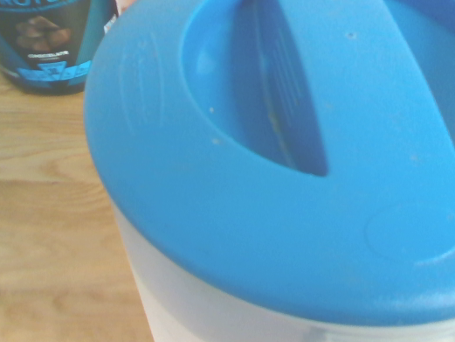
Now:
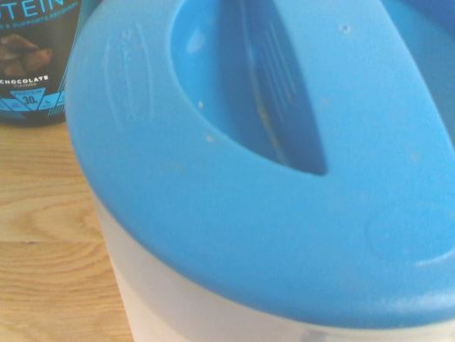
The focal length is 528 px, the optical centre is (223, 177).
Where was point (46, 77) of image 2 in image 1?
[66, 52]
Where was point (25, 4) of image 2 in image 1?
out of view
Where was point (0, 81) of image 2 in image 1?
[30, 55]
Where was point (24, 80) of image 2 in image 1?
[49, 55]
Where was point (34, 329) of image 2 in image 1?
[55, 244]
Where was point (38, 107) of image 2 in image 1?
[61, 77]
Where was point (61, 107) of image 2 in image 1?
[79, 78]
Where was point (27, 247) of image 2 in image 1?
[51, 186]
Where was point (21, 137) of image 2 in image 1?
[47, 103]
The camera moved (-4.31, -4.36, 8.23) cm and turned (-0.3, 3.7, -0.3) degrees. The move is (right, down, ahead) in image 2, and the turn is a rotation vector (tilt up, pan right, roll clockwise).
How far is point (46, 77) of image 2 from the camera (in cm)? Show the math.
Match in image 1: (66, 52)
Lens distortion: small
Corrected for the turn = (66, 52) rotated by (0.3, -3.7, 0.3) degrees = (29, 45)
Parallax in y = 45 − 77 = -32 px
Pixels from centre = 45 − 177 = -132 px
Depth = (focal length × move down − pixels from centre × move ahead) / parallax = (528 × (-4.36) − (-132) × 8.23) / (-32) = (-2302.08 − (-1086.36)) / (-32) = -1215.72 / (-32) = 38.0 cm
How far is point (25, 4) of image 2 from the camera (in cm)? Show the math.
Match in image 1: out of view, so can't triangulate
Depth by eye ≈ 33.5 cm
